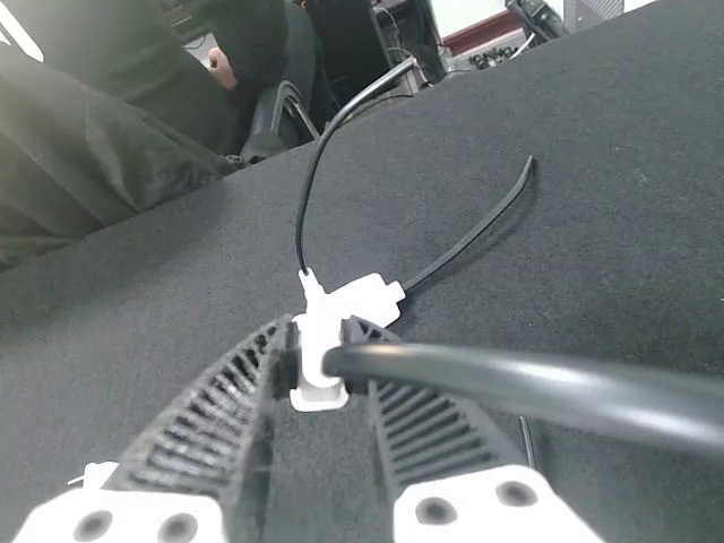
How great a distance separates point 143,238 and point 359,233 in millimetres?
220

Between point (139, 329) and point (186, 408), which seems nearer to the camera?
point (186, 408)

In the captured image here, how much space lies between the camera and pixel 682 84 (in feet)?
1.04

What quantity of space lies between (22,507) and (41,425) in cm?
5.7

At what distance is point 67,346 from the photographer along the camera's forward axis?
0.41 meters

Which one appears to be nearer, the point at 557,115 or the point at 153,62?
the point at 557,115

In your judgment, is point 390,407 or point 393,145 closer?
point 390,407

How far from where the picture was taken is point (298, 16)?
1.02m

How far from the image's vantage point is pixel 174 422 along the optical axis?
0.09m

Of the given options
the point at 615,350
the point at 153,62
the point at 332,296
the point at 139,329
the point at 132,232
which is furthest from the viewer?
the point at 153,62

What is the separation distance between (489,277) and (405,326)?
0.06 m

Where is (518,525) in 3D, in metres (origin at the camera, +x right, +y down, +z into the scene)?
(0.023, 0.037, 0.073)

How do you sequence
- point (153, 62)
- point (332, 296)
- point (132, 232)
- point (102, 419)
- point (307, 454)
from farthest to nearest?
point (153, 62) > point (132, 232) > point (102, 419) > point (332, 296) > point (307, 454)

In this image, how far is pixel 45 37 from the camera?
0.52 m

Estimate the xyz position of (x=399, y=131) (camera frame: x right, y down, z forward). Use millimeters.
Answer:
(35, -105, 405)

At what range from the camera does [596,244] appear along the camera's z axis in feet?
0.90

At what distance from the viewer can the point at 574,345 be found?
24.7 cm

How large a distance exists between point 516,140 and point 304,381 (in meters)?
0.28

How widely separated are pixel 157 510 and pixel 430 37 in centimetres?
166.3

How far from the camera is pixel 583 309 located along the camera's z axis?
0.841 ft

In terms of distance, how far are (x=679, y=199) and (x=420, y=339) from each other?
15.5cm

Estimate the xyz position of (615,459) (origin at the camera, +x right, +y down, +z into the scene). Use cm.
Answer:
(10.7, 8.0, 21.1)

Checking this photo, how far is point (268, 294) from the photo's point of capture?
0.35 meters
